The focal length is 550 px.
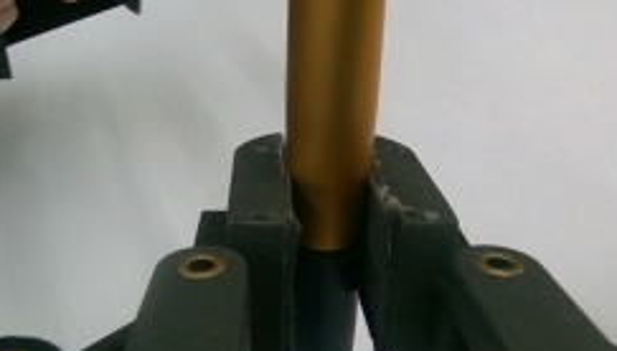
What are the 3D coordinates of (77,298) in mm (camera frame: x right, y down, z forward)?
(-115, 61, 266)

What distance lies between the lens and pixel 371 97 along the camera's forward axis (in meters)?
0.093

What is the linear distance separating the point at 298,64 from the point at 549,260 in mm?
192

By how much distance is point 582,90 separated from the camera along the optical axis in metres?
0.322

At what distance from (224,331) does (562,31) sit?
369 millimetres

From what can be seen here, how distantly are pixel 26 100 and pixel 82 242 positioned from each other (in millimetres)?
176

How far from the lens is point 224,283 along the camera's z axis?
0.069m

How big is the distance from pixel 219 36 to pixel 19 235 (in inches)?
8.35

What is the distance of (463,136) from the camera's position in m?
0.309

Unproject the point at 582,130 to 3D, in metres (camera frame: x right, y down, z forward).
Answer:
(0.145, -0.023, 0.298)

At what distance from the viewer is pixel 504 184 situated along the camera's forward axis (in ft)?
0.914

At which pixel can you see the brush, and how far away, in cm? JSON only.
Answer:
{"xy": [333, 77], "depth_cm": 8.9}

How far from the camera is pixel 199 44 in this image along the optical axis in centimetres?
42.9

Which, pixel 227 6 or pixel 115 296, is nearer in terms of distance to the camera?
pixel 115 296

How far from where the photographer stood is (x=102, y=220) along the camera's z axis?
305 mm

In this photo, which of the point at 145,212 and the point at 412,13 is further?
the point at 412,13

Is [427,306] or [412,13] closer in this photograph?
[427,306]

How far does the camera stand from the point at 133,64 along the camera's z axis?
42.4 cm
